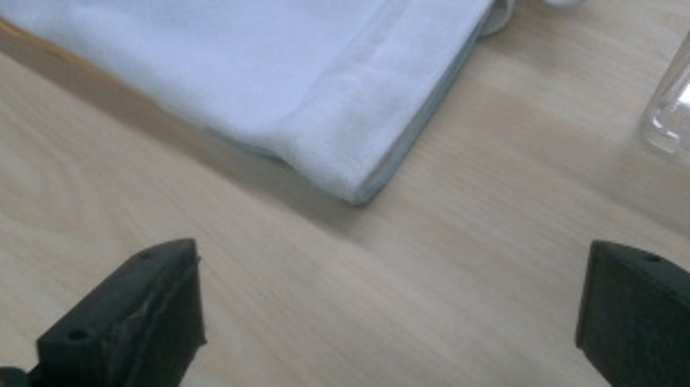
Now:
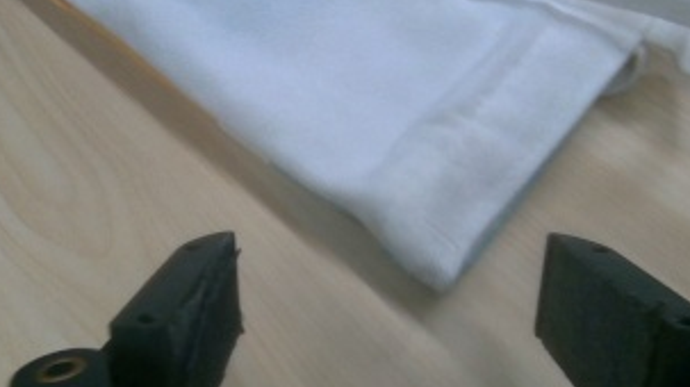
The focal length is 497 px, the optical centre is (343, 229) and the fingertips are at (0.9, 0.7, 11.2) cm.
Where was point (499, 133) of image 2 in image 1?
[391, 71]
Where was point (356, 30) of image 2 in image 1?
[270, 15]
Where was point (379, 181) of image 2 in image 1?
[291, 121]
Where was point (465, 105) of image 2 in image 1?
[361, 54]
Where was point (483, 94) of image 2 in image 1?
[375, 43]
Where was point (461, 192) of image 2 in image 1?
[363, 122]
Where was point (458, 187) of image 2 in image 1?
[360, 119]
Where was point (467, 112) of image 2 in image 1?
[363, 59]
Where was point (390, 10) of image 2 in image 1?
out of view
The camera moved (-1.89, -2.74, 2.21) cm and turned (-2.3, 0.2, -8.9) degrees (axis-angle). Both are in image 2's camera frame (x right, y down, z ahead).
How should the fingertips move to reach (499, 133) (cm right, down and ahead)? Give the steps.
Match in image 1: (391, 71)
Lens distortion: small
Corrected for the turn = (391, 71) rotated by (2.3, -0.2, 8.9) degrees = (416, 58)
Parallax in x = 416 - 499 = -83 px
Pixels from centre = 416 - 343 = 73 px
Depth = (focal length * move right - pixels from centre * move ahead) / parallax = (497 * (-1.89) - 73 * 2.21) / (-83) = (-939.33 - 161.33) / (-83) = -1100.66 / (-83) = 13.3 cm
Right of the camera = (x - centre x) * depth / focal length = (499 - 343) * 13.3 / 497 = 4.2 cm
Down from the camera = (y - centre y) * depth / focal length = (133 - 229) * 13.3 / 497 = -2.6 cm
From the fingertips = (right, down, depth) - fingertips = (4.2, -2.6, 13.3) - (0.9, 0.7, 11.2) = (3.3, -3.3, 2.1) cm
If I closed now, would that point be between the fingertips? no
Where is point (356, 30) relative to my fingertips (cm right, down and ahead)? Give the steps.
Match in image 1: (270, 15)
Lens distortion: small
Corrected for the turn = (270, 15) rotated by (2.3, -0.2, 8.9) degrees = (303, -18)
Parallax in x = 303 - 356 = -53 px
Pixels from centre = 303 - 343 = -40 px
Depth = (focal length * move right - pixels from centre * move ahead) / parallax = (497 * (-1.89) - (-40) * 2.21) / (-53) = (-939.33 - (-88.4)) / (-53) = -850.93 / (-53) = 16.1 cm
Right of the camera = (x - centre x) * depth / focal length = (356 - 343) * 16.1 / 497 = 0.4 cm
Down from the camera = (y - centre y) * depth / focal length = (30 - 229) * 16.1 / 497 = -6.4 cm
From the fingertips = (right, down, depth) - fingertips = (0.4, -6.4, 16.1) - (0.9, 0.7, 11.2) = (-0.5, -7.1, 4.9) cm
If I closed now, would that point be between the fingertips? no
